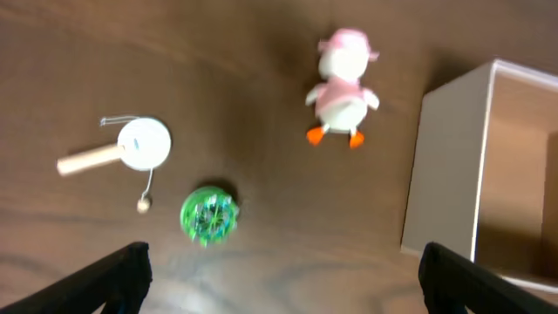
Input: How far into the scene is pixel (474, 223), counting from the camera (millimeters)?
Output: 238 millimeters
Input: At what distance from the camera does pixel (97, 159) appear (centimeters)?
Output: 27.0 centimeters
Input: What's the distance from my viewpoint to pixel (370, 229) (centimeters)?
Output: 32.1 centimeters
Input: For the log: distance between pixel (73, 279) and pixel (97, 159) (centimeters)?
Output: 24.1 centimeters
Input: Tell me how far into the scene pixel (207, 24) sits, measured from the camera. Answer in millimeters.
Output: 317 millimeters
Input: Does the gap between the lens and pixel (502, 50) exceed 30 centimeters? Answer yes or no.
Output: yes
